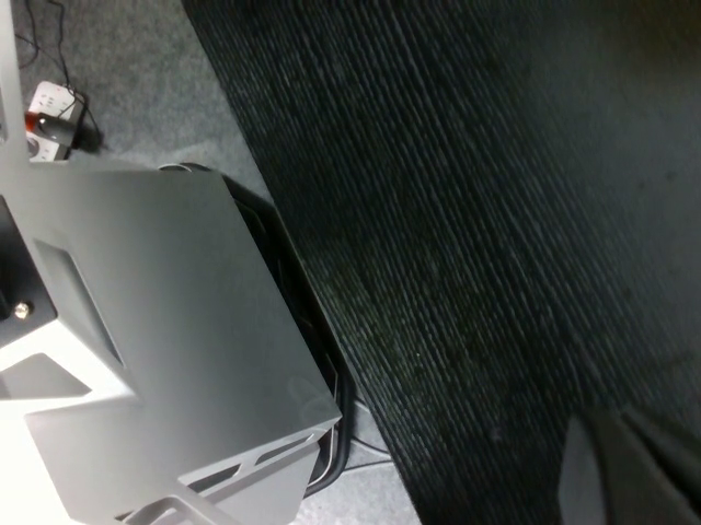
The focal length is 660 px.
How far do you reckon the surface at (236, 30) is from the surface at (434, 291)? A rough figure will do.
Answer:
22 centimetres.
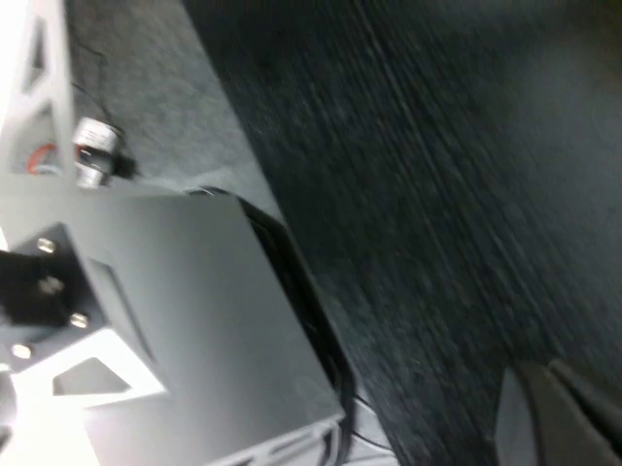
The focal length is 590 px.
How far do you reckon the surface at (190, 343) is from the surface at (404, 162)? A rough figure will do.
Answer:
32 centimetres.
